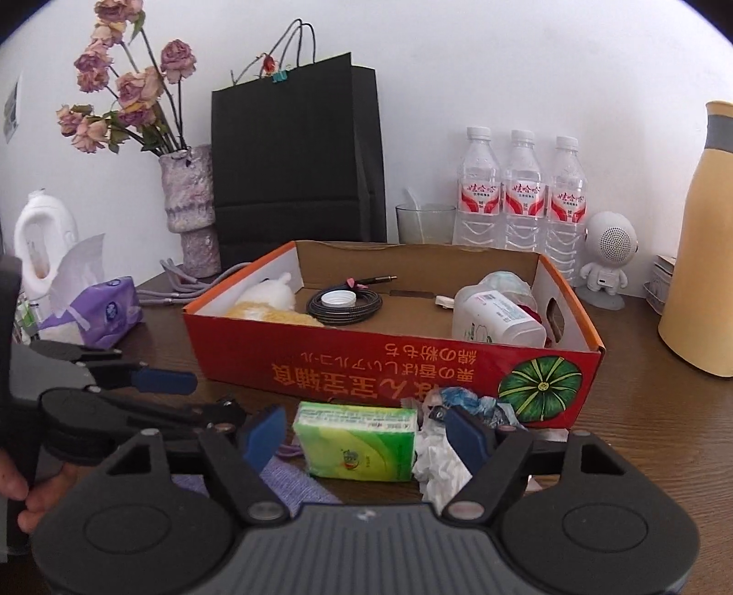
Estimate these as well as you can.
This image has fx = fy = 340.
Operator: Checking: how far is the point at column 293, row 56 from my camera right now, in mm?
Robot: The point at column 293, row 56 sits about 420 mm away.
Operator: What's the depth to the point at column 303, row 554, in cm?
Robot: Maybe 4.5 cm.
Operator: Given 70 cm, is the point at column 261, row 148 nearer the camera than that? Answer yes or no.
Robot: Yes.
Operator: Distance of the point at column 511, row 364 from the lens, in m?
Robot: Roughly 0.201 m from the viewpoint.
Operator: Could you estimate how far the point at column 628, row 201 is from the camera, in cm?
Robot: Close to 37.6 cm.
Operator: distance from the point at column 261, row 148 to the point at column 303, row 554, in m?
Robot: 0.495 m
